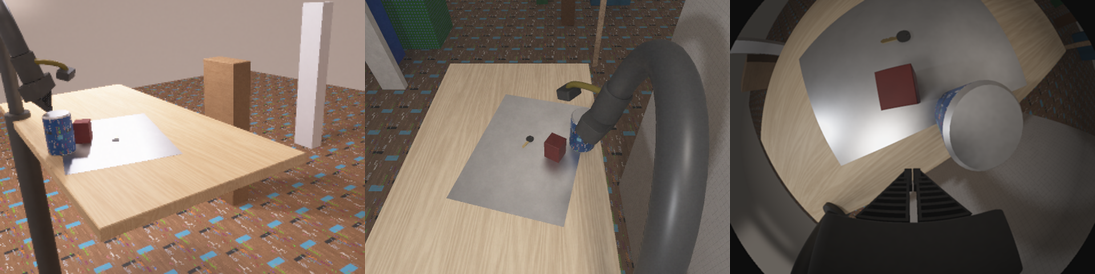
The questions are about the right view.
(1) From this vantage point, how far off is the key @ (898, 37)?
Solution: Approximately 0.154 m.
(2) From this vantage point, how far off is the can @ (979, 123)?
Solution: Approximately 0.079 m.
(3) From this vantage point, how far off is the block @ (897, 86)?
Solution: Approximately 0.124 m.
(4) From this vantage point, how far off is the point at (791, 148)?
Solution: Approximately 0.261 m.
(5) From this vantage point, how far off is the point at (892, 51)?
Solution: Approximately 0.166 m.
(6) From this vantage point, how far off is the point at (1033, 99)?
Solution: Approximately 0.891 m.
